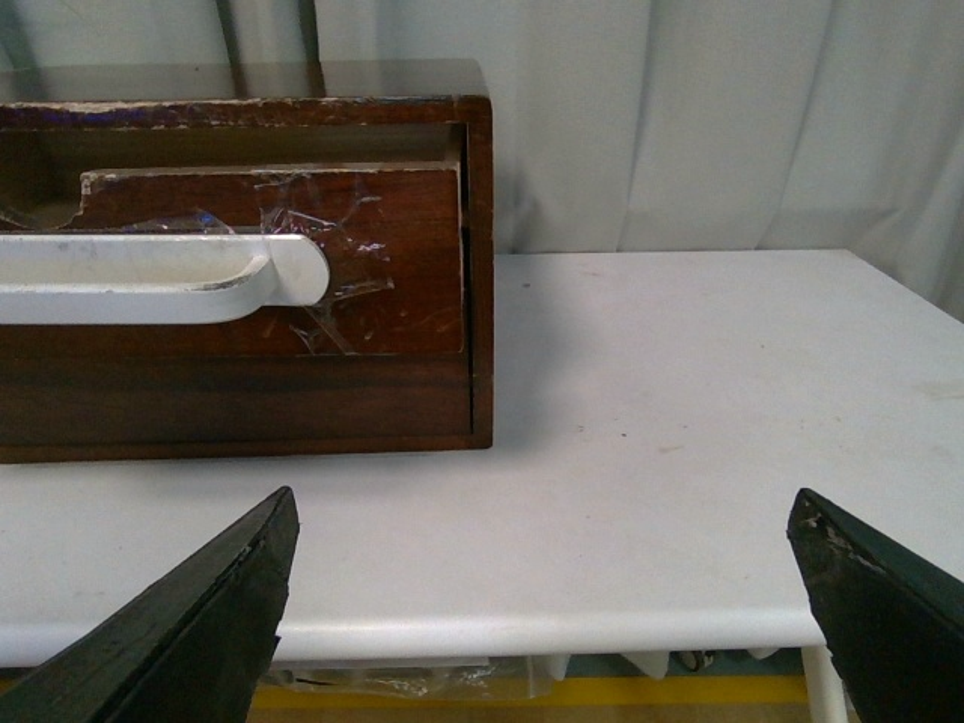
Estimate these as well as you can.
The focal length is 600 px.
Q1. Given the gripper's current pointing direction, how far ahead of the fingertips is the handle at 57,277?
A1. 142 millimetres.

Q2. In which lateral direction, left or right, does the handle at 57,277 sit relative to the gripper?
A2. Left.

